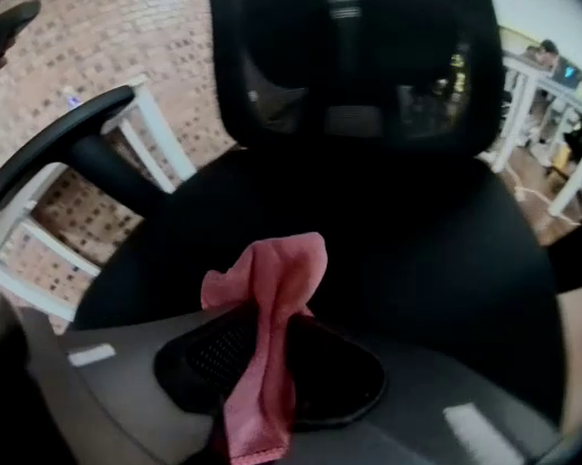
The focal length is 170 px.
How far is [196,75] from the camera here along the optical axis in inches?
29.59

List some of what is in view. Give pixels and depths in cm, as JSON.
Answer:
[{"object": "pink cloth", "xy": [271, 271], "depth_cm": 10.6}]

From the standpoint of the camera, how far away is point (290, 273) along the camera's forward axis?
0.106 m

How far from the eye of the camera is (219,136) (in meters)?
1.137

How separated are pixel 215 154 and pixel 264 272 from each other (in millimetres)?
1391

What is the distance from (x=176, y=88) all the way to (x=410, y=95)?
4.149ft

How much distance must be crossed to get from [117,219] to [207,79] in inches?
45.02

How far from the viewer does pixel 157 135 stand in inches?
16.42

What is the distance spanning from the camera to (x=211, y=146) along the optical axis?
112.0cm

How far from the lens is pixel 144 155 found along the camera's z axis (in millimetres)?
697

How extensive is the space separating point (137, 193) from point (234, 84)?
238 mm

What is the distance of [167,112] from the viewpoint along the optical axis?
733 millimetres

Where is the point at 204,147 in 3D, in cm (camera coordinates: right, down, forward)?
(-65.0, -64.2, 107.6)

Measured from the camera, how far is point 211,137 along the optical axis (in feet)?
3.566

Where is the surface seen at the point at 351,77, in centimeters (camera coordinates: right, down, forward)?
(8.6, -20.3, 16.6)
